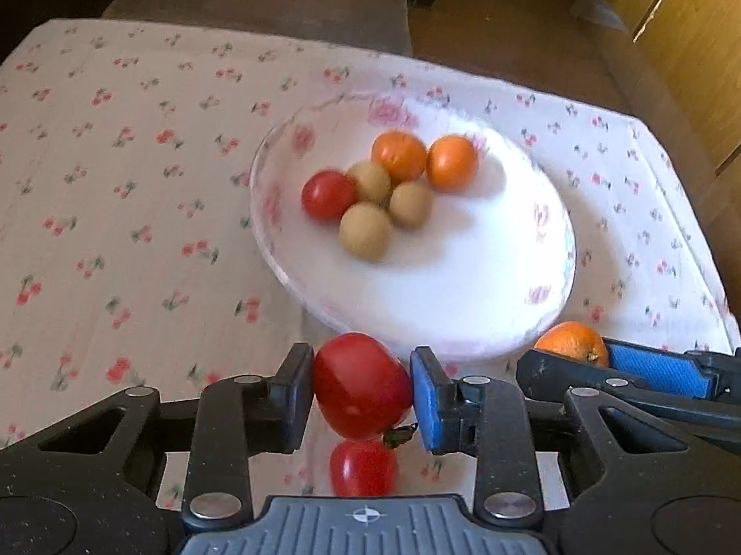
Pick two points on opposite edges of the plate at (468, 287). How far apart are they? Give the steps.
Real size ≈ 17.8 cm
Opposite edges: (252, 164), (570, 288)
Size in pixels = √((570 − 252)² + (288 − 164)²) = 341 px
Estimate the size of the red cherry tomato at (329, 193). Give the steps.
Real size ≈ 2.9 cm
Opposite edges: (309, 215), (346, 175)
Size in pixels = √((346 − 309)² + (215 − 175)²) = 54 px
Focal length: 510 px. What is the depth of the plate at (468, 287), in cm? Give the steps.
Depth = focal length × real size / size in pixels = 510 × 17.8 / 341 = 26.6 cm
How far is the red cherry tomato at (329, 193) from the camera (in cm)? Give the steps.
Depth = focal length × real size / size in pixels = 510 × 2.9 / 54 = 27.4 cm
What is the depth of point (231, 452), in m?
0.08
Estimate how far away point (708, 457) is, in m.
0.06
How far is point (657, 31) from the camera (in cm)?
85.5
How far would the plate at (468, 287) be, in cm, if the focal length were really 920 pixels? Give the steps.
Depth = focal length × real size / size in pixels = 920 × 17.8 / 341 = 48.0 cm
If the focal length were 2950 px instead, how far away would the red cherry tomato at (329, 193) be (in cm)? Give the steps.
Depth = focal length × real size / size in pixels = 2950 × 2.9 / 54 = 158.4 cm
